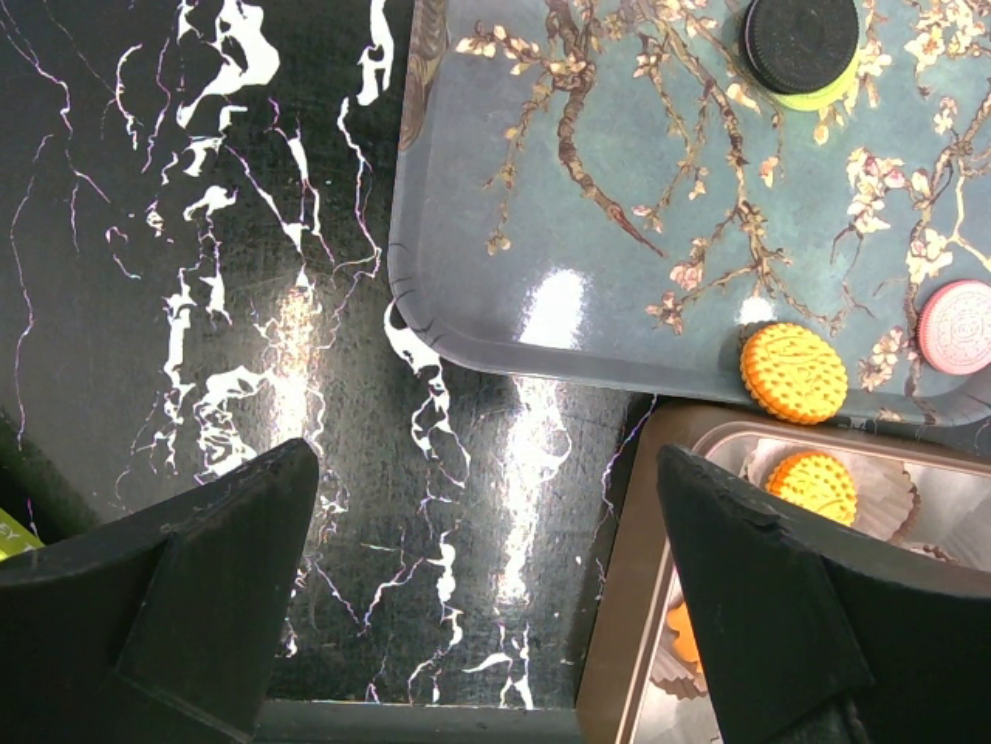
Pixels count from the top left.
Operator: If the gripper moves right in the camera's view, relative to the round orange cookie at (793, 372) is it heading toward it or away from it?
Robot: Toward it.
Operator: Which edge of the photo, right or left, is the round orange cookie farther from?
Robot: Left.
